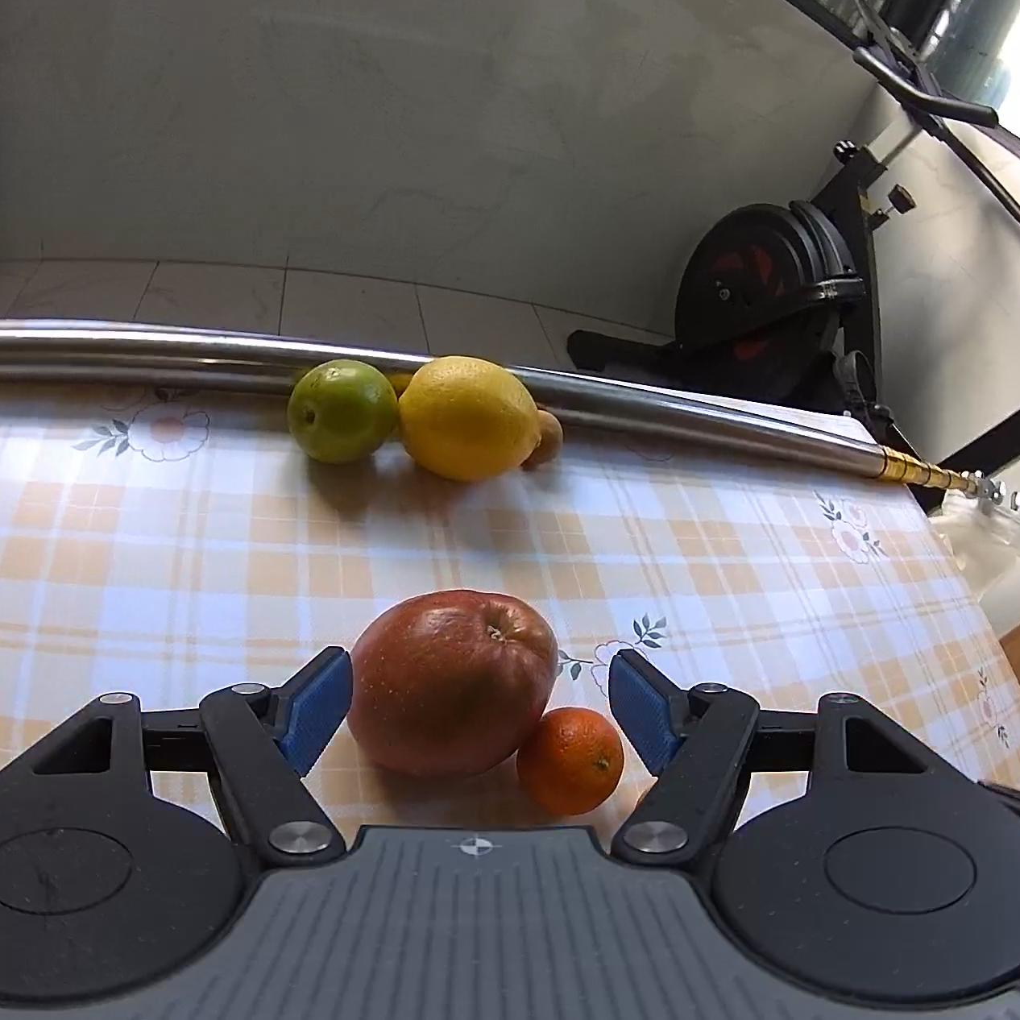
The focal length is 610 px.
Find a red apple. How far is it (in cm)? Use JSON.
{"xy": [455, 672], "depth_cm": 16.3}
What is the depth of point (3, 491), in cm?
19.9
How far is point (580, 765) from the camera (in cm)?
18.2
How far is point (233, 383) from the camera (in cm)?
26.8
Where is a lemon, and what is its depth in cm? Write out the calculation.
Position in the image: (469, 421)
Opposite edges: (399, 424), (537, 411)
Size in pixels = sqrt((537 - 399)^2 + (424 - 411)^2) = 139 px
Physical size ≈ 6.1 cm
Depth = focal length * physical size / size in pixels = 610 * 6.1 / 139 = 26.8 cm
